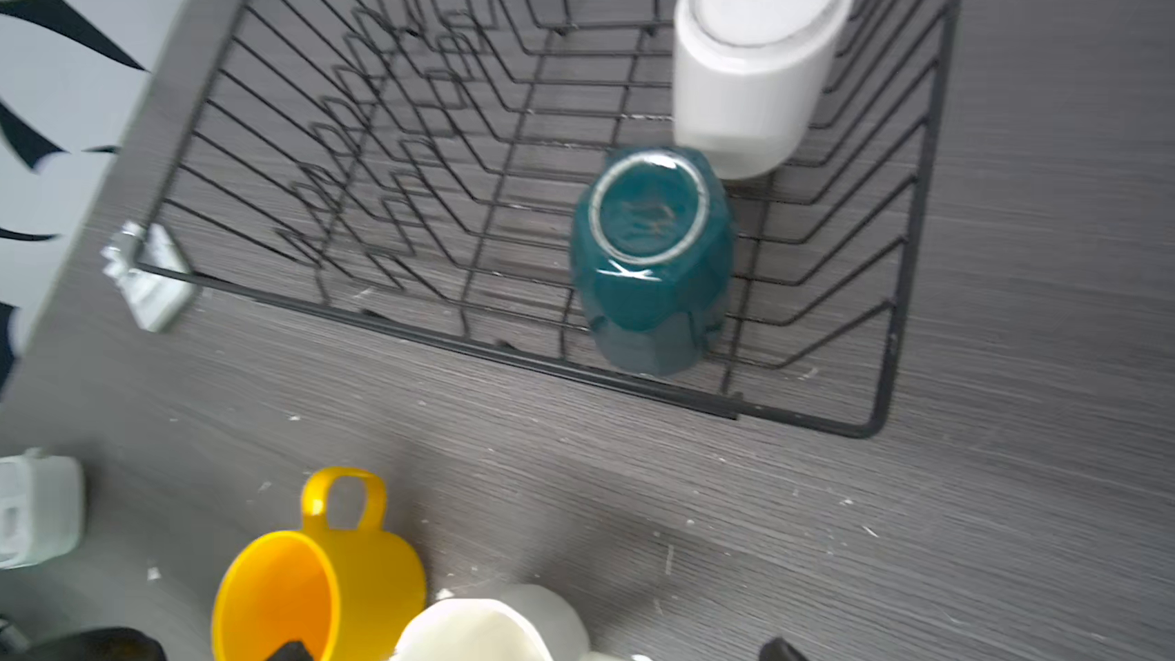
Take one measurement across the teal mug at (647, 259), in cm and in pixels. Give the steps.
Physical size ~ 6.9 cm
Opposite edges: (570, 255), (732, 265)
Apparent size = sqrt((732 - 570)**2 + (265 - 255)**2) = 162 px
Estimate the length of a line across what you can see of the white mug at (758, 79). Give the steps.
Physical size ~ 7.8 cm
Opposite edges: (673, 78), (825, 80)
Apparent size = sqrt((825 - 673)**2 + (80 - 78)**2) = 152 px
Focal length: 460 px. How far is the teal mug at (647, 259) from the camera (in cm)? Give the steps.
Depth = focal length * physical size / apparent size = 460 * 6.9 / 162 = 19.6 cm
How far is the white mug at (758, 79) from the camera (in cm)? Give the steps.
Depth = focal length * physical size / apparent size = 460 * 7.8 / 152 = 23.6 cm
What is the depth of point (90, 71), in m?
0.57
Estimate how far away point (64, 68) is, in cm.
55.2
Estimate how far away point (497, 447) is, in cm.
33.3
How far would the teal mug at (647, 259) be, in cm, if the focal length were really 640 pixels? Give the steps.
Depth = focal length * physical size / apparent size = 640 * 6.9 / 162 = 27.3 cm
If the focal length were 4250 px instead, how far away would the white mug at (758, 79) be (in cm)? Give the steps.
Depth = focal length * physical size / apparent size = 4250 * 7.8 / 152 = 218.1 cm
